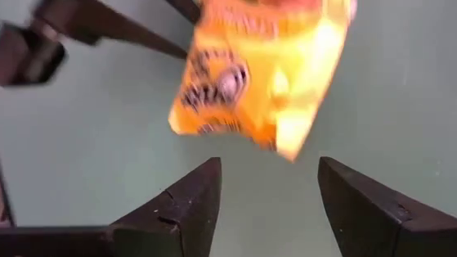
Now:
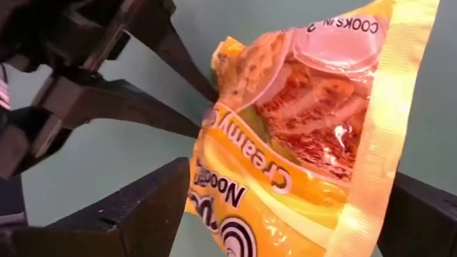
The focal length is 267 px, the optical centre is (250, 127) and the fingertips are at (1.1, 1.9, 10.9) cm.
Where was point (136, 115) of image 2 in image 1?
[135, 38]
